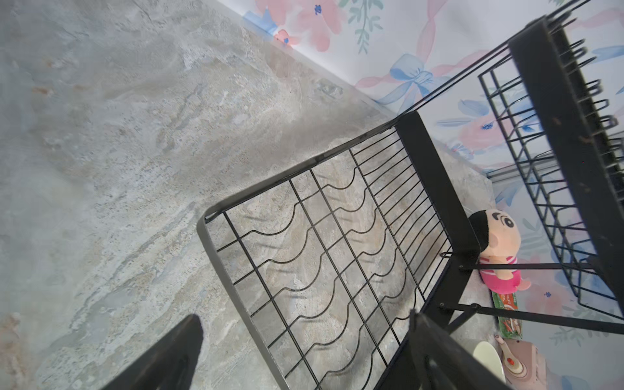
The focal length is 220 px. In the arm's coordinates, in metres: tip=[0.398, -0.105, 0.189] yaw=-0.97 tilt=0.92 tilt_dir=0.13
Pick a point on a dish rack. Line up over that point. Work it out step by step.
Dish rack: at (343, 247)
Where the gripper would land: (227, 294)
Error right in the image ≈ 0.158 m
Error up in the image ≈ 0.055 m
Image right, in the arm's axes = (cos(yaw), sin(yaw)) = (cos(-0.97), sin(-0.97)) = (0.565, -0.825)
Image up, in the arm's axes = (-sin(yaw), cos(yaw)) = (0.825, 0.565)
Move = error right × image right + error up × image up = 0.158 × (0.565, -0.825) + 0.055 × (0.825, 0.565) = (0.135, -0.099) m
Target = tip + move = (0.398, -0.105) + (0.135, -0.099) = (0.533, -0.204) m
Length of the move = √(0.135² + (-0.099)²) = 0.167 m
Lined up to begin with (within 0.02 m)? 0.167 ≥ 0.02, so no
